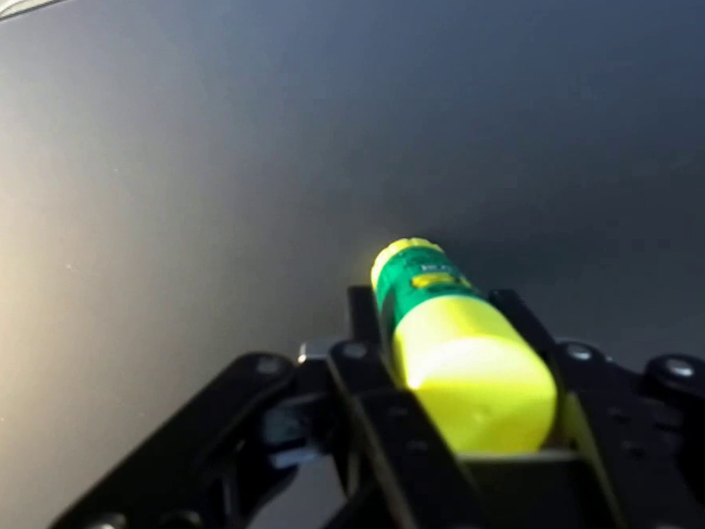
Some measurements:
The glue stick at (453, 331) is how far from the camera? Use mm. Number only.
122

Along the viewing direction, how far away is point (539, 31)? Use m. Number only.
0.209

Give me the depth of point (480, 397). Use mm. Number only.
119

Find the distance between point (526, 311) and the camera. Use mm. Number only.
152

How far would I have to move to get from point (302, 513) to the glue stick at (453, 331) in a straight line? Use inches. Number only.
6.4

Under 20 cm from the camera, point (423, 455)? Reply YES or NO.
YES

